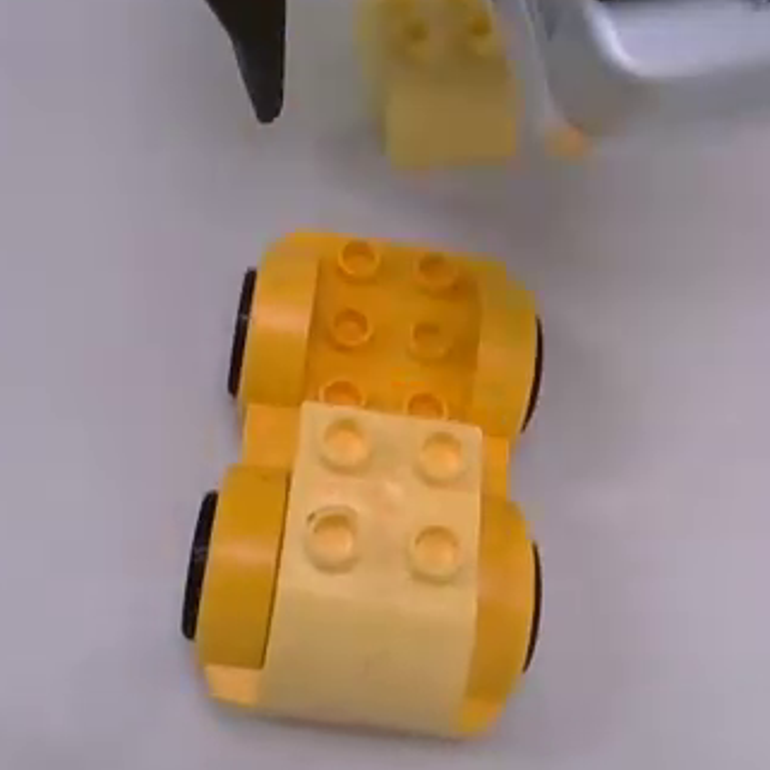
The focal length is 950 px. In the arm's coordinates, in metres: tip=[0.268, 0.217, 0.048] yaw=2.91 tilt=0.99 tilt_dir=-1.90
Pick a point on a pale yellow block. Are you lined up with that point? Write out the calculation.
Pale yellow block: at (385, 562)
Where the gripper would land if lowered straight down: (291, 757)
Offset right in the picture ≈ 0.011 m
Offset up in the picture ≈ 0.024 m
Picture right, in the arm's axes = (cos(yaw), sin(yaw)) = (cos(2.91), sin(2.91)) = (-0.973, 0.230)
Picture up, in the arm's axes = (-sin(yaw), cos(yaw)) = (-0.230, -0.973)
Move = offset right · picture right + offset up · picture up = 0.011 · (-0.973, 0.230) + 0.024 · (-0.230, -0.973) = (-0.016, -0.021) m
Goal = tip + move = (0.268, 0.217) + (-0.016, -0.021) = (0.252, 0.196) m
Length of the move = √((-0.016)² + (-0.021)²) = 0.026 m
Lined up (within 0.02 m)? 0.026 ≥ 0.02, so no
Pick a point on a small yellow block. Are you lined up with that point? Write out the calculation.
Small yellow block: at (444, 106)
Where the gripper would land if lowered straight down: (291, 757)
Offset right in the picture ≈ 0.031 m
Offset up in the picture ≈ 0.142 m
Picture right, in the arm's axes = (cos(yaw), sin(yaw)) = (cos(2.91), sin(2.91)) = (-0.973, 0.230)
Picture up, in the arm's axes = (-sin(yaw), cos(yaw)) = (-0.230, -0.973)
Move = offset right · picture right + offset up · picture up = 0.031 · (-0.973, 0.230) + 0.142 · (-0.230, -0.973) = (-0.063, -0.131) m
Goal = tip + move = (0.268, 0.217) + (-0.063, -0.131) = (0.205, 0.086) m
Length of the move = √((-0.063)² + (-0.131)²) = 0.145 m
Lined up (within 0.02 m)? 0.145 ≥ 0.02, so no
